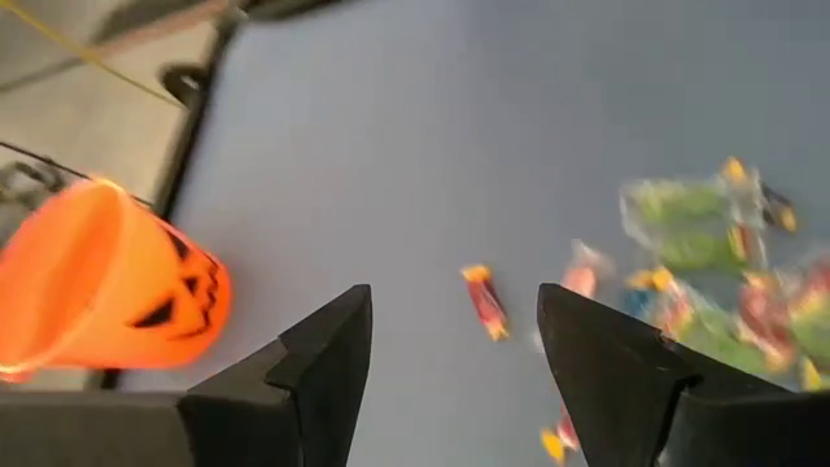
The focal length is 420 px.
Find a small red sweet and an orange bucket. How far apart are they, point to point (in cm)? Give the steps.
Small red sweet: at (486, 301), depth ≈ 28.6 cm
Orange bucket: at (105, 292), depth ≈ 27.1 cm
Offset in the image plane ≈ 25.1 cm
Depth offset = 28.6 - 27.1 = 1.5 cm
Total distance = sqrt(offset in the image plane^2 + depth offset^2) = sqrt(25.1^2 + 1.5^2) = 25.1 cm
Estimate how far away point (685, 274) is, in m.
0.254
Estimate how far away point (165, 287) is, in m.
0.315
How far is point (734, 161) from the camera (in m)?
0.269
